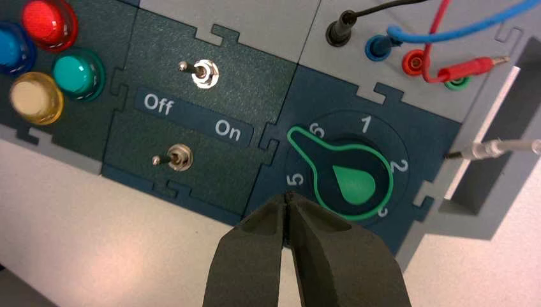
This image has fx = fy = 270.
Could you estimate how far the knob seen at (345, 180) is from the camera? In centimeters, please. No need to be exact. The knob seen at (345, 180) is at a depth of 14 centimeters.
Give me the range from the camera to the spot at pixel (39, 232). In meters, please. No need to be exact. In camera coordinates, the spot at pixel (39, 232) has a depth of 0.29 meters.
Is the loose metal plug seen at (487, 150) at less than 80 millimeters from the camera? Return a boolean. False
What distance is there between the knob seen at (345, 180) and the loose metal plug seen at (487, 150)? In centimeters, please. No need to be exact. The knob seen at (345, 180) and the loose metal plug seen at (487, 150) sit about 6 centimeters from each other.
